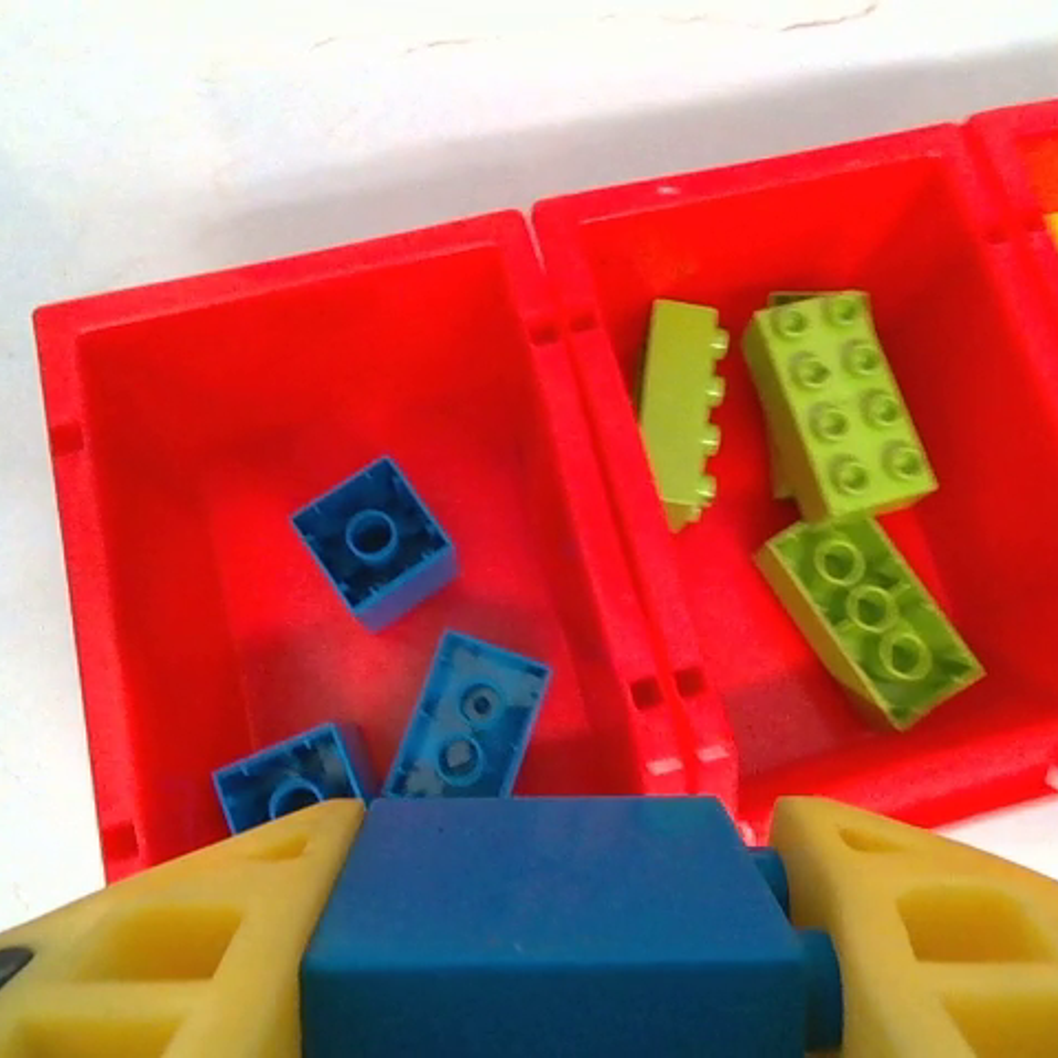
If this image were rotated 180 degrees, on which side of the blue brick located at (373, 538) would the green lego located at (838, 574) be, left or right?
left

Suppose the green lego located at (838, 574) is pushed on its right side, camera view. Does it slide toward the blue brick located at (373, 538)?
yes

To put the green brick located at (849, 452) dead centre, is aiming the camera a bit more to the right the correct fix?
yes

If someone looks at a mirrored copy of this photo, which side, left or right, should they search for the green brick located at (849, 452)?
left

